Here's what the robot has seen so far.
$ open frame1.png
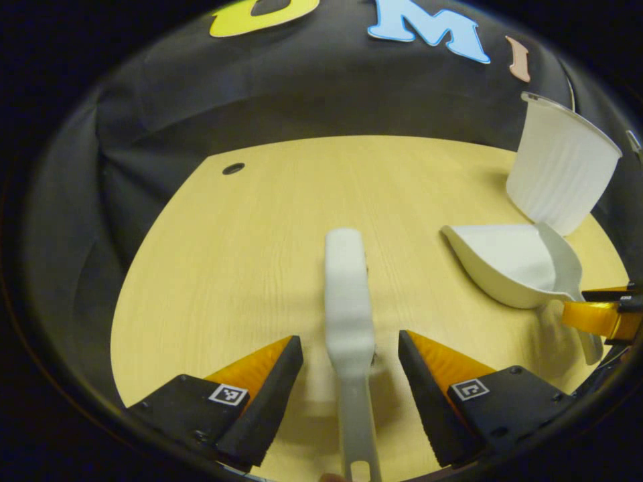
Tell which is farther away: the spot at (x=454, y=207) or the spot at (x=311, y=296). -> the spot at (x=454, y=207)
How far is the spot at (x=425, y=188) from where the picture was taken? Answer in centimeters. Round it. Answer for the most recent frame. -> 32 centimeters
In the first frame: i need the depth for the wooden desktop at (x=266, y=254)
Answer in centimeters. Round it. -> 25 centimeters
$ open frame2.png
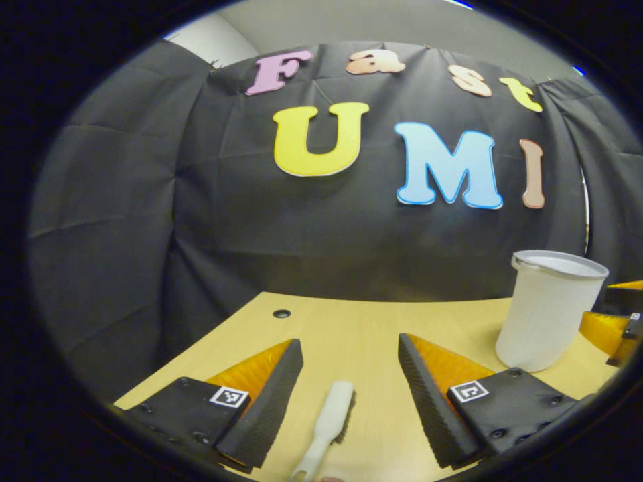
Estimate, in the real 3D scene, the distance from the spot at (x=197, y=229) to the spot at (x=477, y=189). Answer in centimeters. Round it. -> 92 centimeters
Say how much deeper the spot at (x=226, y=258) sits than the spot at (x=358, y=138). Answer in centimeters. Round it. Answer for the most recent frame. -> 13 centimeters
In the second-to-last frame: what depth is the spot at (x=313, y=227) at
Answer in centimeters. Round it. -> 28 centimeters
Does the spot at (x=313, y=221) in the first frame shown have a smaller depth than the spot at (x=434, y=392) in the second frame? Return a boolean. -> false
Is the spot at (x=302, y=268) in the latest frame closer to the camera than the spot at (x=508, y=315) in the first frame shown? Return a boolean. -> false
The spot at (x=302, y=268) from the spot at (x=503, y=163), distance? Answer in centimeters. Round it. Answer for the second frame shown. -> 75 centimeters
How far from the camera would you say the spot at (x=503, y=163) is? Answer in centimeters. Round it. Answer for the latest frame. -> 45 centimeters
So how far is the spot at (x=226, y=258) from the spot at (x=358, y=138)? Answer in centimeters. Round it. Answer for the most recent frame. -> 59 centimeters
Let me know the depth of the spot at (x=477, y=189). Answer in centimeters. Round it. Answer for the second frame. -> 48 centimeters
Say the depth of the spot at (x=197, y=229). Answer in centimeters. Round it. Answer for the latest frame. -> 66 centimeters
